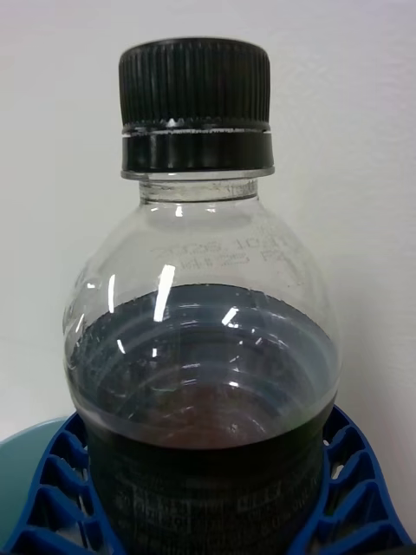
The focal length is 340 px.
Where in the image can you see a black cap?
(195, 96)

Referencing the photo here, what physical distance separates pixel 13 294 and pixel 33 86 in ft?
0.631

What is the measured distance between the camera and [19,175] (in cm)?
27.1

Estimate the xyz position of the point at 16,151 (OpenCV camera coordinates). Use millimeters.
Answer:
(-147, -101, 263)

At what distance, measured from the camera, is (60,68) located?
0.751 ft

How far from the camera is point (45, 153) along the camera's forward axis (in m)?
0.256

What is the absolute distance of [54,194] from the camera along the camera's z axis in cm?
26.7

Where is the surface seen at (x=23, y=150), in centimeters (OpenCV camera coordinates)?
(-14.0, -10.0, 26.1)

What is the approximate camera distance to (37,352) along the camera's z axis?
35.8 centimetres

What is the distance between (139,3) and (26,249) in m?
0.206

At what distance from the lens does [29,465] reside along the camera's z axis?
31.5 centimetres

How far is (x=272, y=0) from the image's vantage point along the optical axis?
0.175 metres

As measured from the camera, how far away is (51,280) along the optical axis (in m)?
0.302
